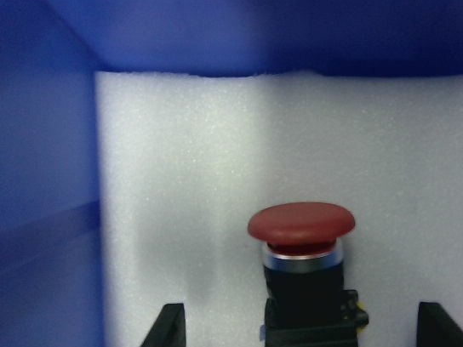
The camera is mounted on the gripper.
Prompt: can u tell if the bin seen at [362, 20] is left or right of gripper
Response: right

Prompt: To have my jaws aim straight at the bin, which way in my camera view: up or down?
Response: up

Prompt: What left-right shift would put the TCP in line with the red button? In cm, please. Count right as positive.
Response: -0.3

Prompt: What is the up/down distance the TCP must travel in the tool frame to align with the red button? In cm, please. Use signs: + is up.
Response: 4.2

